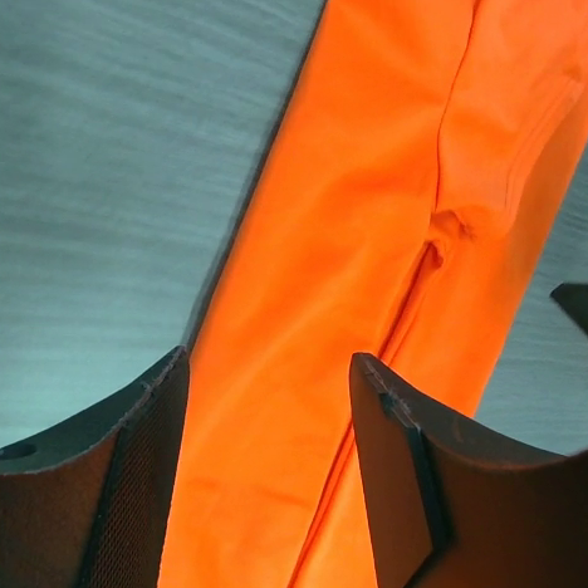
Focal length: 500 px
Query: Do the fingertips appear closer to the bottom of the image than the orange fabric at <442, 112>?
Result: yes
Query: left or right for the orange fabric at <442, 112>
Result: right
